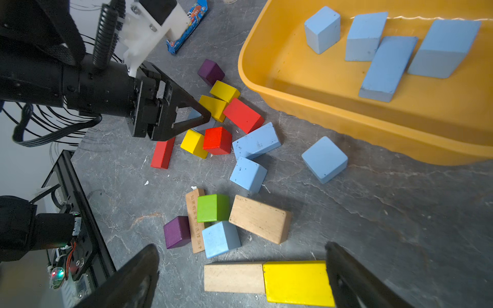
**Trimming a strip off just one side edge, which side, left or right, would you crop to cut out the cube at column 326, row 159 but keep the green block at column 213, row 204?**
right

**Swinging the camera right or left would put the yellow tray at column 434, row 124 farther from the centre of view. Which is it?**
left

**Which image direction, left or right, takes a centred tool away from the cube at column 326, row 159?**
left

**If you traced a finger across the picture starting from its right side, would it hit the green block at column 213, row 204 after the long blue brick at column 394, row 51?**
yes

